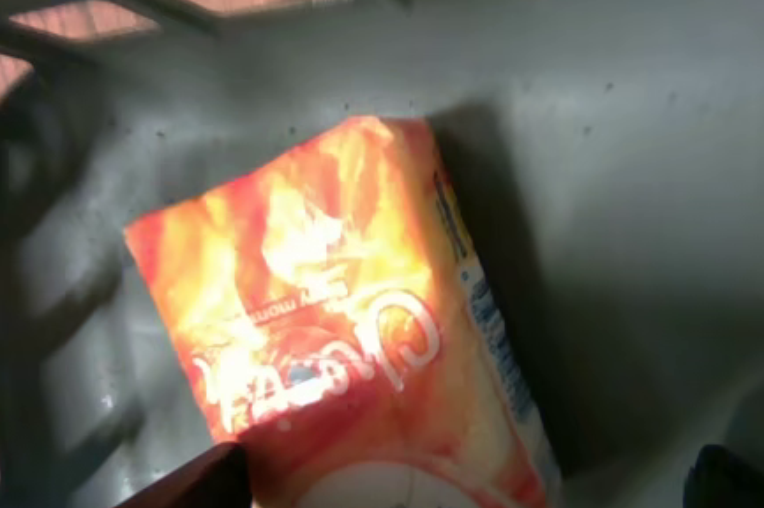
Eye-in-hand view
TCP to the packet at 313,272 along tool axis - 0.7 centimeters
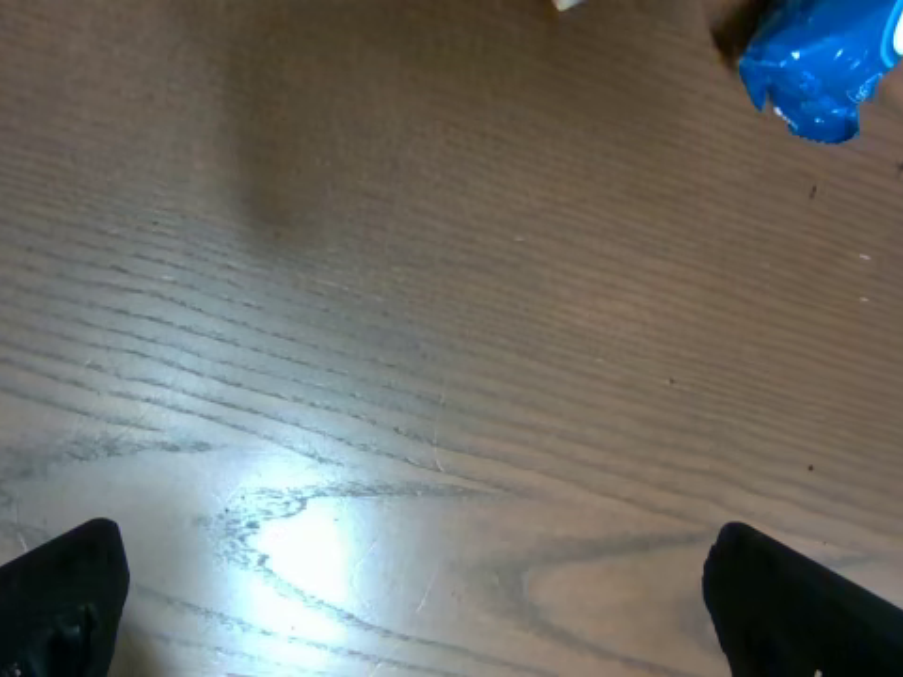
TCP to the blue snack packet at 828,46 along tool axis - 12.8 centimeters
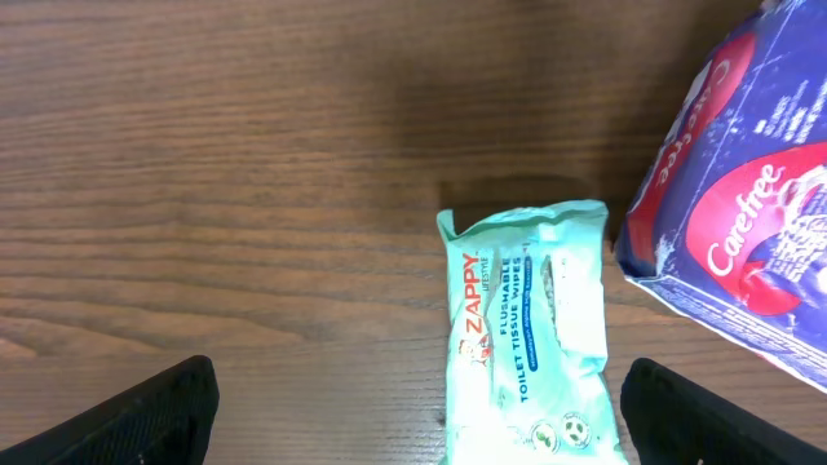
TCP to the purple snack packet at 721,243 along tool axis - 5.8 centimeters
